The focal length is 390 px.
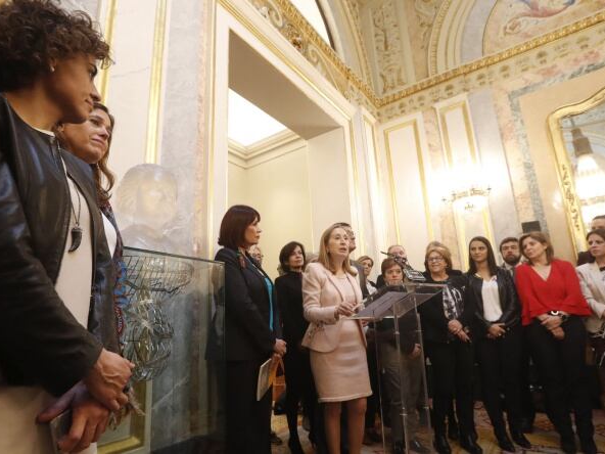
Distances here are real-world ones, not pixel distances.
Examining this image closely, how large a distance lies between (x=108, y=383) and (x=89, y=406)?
0.05m

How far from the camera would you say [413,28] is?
6520 millimetres

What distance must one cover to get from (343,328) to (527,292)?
4.94 feet

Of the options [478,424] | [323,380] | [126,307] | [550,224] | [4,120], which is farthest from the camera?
[550,224]

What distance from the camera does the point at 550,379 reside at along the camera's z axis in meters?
2.66

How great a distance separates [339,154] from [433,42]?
2.70 metres

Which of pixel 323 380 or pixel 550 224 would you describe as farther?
pixel 550 224

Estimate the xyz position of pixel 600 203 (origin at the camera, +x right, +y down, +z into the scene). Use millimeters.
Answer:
(3589, -276, 4652)

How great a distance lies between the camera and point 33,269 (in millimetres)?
620

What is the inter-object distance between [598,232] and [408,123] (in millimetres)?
3752

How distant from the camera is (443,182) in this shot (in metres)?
5.70

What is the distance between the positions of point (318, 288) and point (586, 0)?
585cm

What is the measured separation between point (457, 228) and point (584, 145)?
1829mm

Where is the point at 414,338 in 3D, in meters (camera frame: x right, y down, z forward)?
(0.66, 0.66, 2.27)

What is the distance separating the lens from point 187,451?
67.3 inches

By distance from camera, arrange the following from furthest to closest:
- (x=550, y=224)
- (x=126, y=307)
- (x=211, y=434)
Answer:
(x=550, y=224)
(x=211, y=434)
(x=126, y=307)

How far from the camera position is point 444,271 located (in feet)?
10.5

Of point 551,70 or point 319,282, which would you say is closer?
point 319,282

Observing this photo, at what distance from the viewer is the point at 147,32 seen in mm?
2780

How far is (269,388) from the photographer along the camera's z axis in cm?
217

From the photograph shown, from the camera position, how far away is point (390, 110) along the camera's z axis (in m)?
6.48

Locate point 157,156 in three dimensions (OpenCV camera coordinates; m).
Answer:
(-0.98, -0.47, 2.62)

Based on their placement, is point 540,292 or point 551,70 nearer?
point 540,292
